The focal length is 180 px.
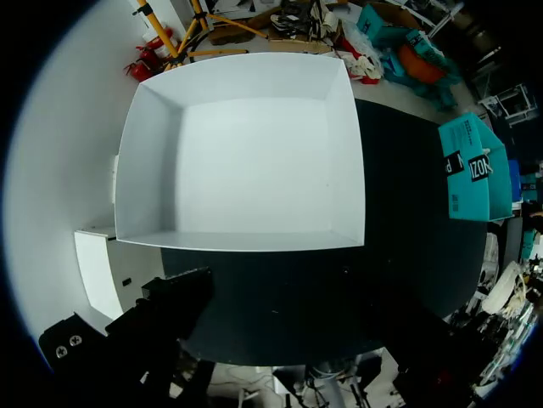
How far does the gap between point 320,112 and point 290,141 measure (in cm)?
9.9

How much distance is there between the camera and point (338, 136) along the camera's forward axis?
0.931 feet

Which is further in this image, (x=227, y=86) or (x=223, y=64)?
(x=227, y=86)

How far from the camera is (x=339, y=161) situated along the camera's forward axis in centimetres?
28.3

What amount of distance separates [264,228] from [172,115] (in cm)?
35.0

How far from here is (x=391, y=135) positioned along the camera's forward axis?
1.131ft

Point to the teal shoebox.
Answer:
(476, 171)

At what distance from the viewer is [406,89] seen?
60.5cm

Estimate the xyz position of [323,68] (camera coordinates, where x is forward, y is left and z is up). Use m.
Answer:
(0.233, -0.082, 0.242)

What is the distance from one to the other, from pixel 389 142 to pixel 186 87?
46.9cm

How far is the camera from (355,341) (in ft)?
1.14

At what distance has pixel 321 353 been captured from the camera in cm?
34.9

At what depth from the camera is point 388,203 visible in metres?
0.35

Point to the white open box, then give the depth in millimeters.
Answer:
[243,153], 343 millimeters

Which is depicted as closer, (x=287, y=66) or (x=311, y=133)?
(x=287, y=66)

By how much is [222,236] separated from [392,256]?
37.5 cm

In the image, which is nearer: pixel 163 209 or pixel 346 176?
pixel 346 176

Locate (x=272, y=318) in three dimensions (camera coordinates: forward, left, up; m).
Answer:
(0.347, 0.008, -0.245)

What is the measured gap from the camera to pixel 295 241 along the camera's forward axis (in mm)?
263
